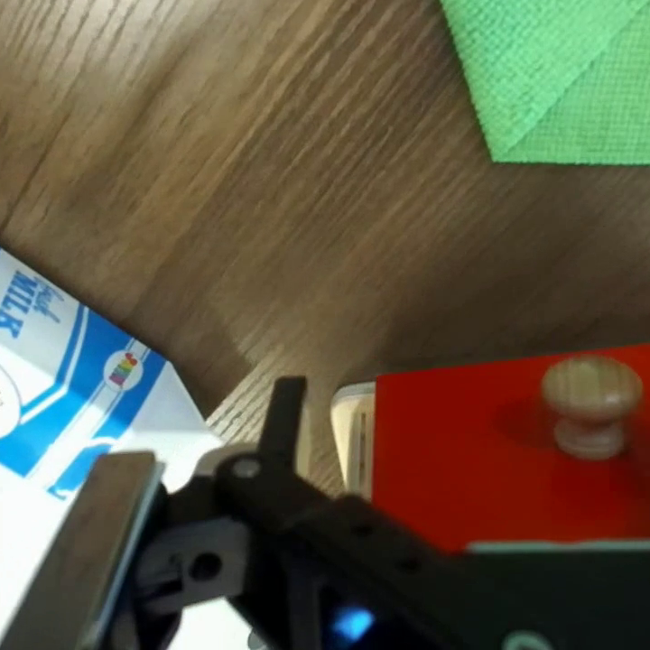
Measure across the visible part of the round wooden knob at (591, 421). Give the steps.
True size ≈ 2.5 cm
Endpoints: (591, 356), (591, 459)
Apparent size = 459 − 356 = 103 px
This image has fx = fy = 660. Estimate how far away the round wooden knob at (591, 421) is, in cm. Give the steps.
Depth = focal length × true size ÷ apparent size = 660 × 2.5 ÷ 103 = 16.0 cm
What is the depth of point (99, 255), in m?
0.214
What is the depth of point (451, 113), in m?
0.190
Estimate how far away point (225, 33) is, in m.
0.183
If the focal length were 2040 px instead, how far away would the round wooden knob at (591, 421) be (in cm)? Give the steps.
Depth = focal length × true size ÷ apparent size = 2040 × 2.5 ÷ 103 = 49.5 cm
